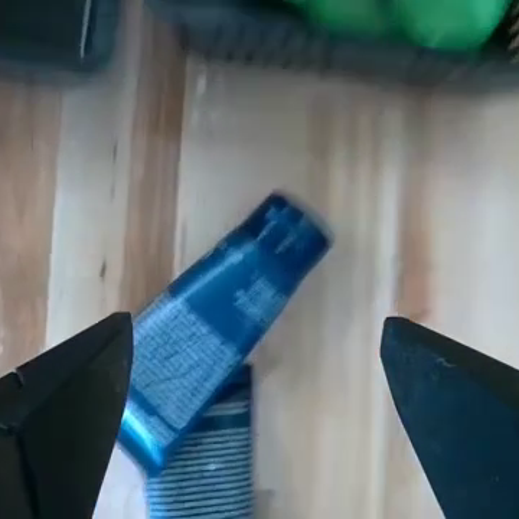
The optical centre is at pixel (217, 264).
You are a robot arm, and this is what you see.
Along the camera's axes (x right, y down, z forward), how many centimeters is the blue tube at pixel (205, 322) from the gripper's fingertips in x, in y, and in z? Make each value positive if it lies on that axis's positive side of the fingertips.
(-1.4, 0.0, 4.8)
